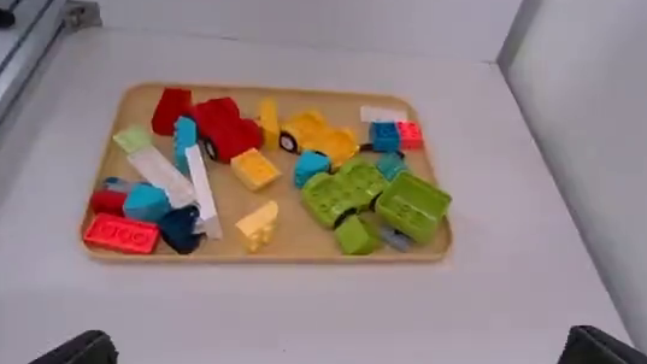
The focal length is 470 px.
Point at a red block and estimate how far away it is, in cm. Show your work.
Pixel: (115, 233)
Edge pixels: (88, 227), (155, 241)
Span in pixels = sqrt((155 - 88)^2 + (241 - 227)^2) = 68 px
Real span ≈ 6.5 cm
Depth = focal length * real span / span in pixels = 470 * 6.5 / 68 = 44.9 cm
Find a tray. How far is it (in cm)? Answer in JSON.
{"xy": [300, 241], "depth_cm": 49.0}
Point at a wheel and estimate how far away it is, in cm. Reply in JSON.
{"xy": [289, 145], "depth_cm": 57.0}
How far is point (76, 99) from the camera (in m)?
0.585
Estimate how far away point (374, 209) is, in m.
0.521
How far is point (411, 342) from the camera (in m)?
0.436
